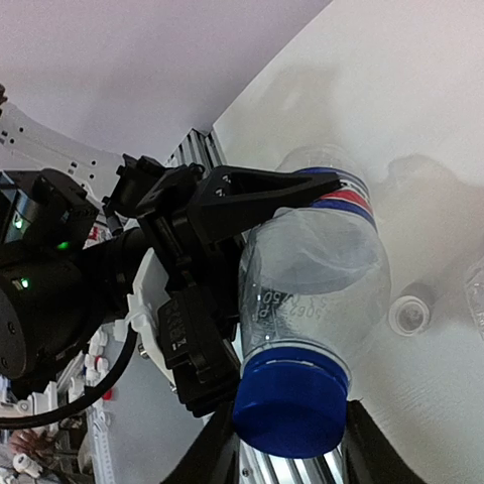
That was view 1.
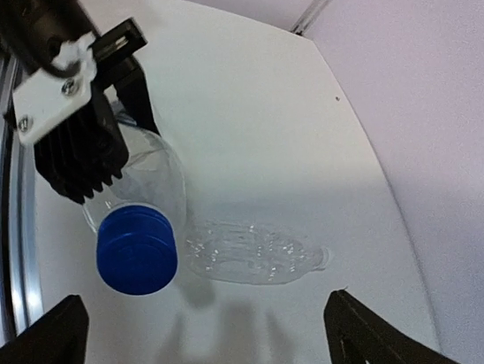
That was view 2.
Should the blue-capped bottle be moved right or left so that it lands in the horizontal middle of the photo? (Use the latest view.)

Right

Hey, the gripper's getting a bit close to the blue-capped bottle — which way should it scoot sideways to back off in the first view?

Left

